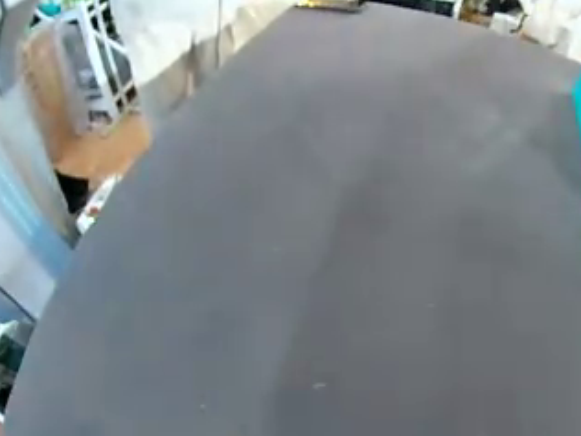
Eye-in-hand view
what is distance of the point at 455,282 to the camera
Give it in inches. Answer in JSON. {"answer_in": 14.2}
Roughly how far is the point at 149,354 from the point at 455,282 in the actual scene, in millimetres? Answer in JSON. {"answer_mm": 315}
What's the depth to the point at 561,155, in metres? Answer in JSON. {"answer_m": 0.484}
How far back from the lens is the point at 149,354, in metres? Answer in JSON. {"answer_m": 0.349}
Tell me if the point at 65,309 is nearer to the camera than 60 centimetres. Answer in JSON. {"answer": true}
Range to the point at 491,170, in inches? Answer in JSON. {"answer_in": 18.2}
